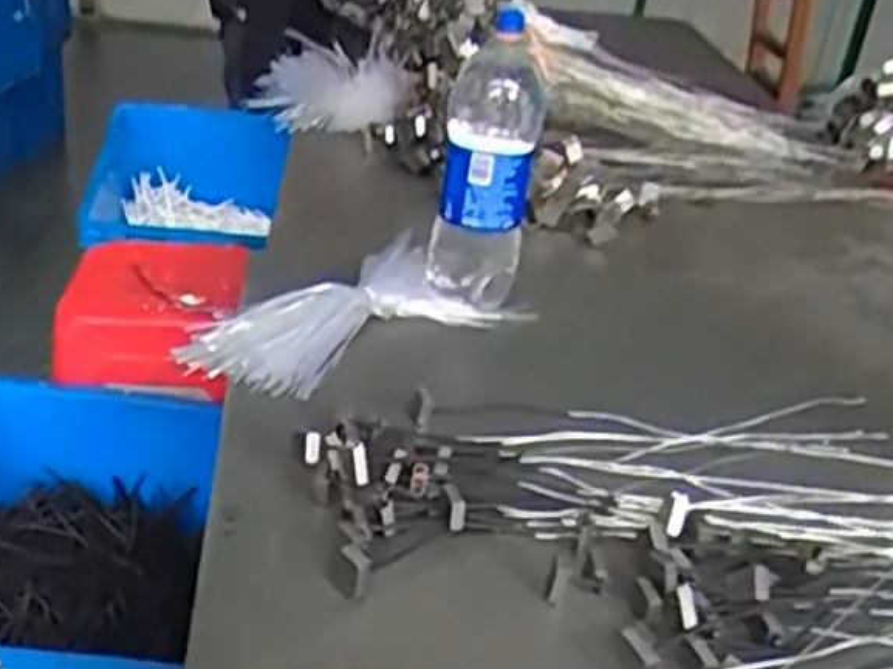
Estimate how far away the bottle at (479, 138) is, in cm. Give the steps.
Edge pixels: (515, 5), (461, 298)
True span ≈ 35.0 cm
Span in the image = √((515 − 461)² + (298 − 5)²) = 298 px
Focal length ≈ 1120 px
Depth = focal length × true span / span in the image = 1120 × 35.0 / 298 = 131.5 cm
